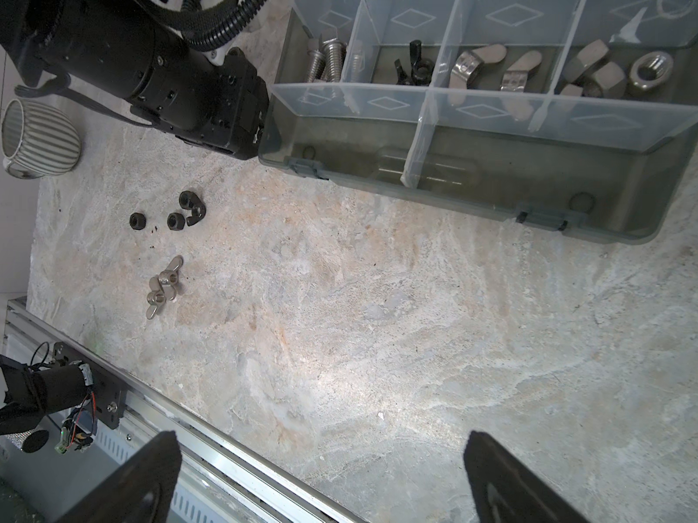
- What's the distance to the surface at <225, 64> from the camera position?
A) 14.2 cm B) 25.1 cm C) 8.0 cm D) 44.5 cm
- B
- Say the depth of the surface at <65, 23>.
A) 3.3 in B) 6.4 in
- B
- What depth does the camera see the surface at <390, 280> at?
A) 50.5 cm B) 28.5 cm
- B
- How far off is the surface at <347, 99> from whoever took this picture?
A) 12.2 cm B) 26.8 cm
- B
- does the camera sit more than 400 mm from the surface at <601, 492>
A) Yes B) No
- B
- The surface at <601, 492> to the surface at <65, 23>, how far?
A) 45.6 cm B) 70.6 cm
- A
